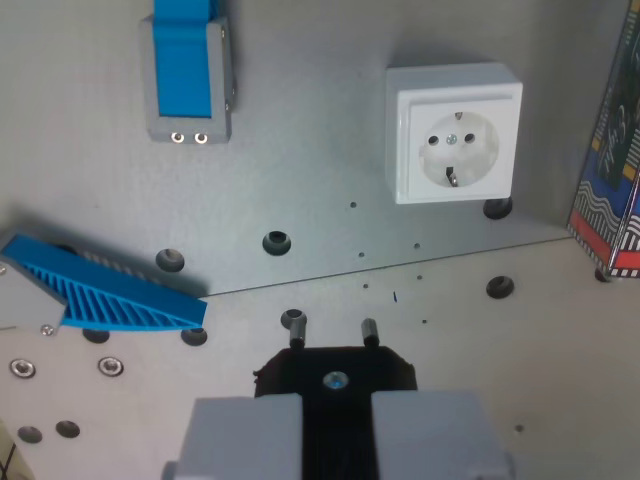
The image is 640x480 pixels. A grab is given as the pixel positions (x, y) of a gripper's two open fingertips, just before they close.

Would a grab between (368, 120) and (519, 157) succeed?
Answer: Yes

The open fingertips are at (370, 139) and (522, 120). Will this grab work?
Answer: Yes

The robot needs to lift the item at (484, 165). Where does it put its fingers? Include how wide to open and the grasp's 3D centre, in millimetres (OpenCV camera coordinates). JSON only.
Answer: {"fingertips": [[370, 134], [522, 125]], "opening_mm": 83, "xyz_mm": [67, -63, 333]}

